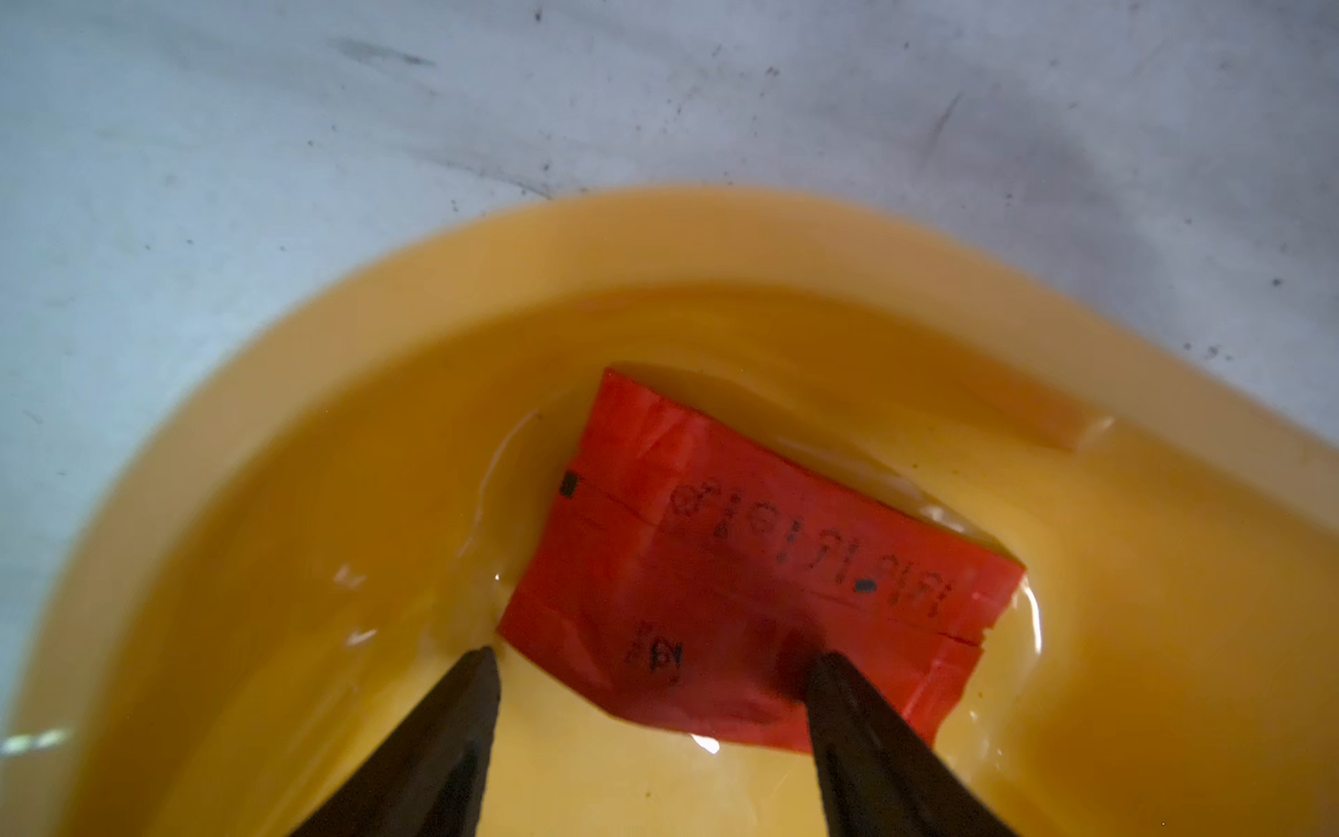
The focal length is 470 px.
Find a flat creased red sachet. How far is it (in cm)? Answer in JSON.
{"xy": [724, 552], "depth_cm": 8.7}
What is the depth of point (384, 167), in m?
0.085
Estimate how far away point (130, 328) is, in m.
0.085
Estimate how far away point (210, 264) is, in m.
0.085
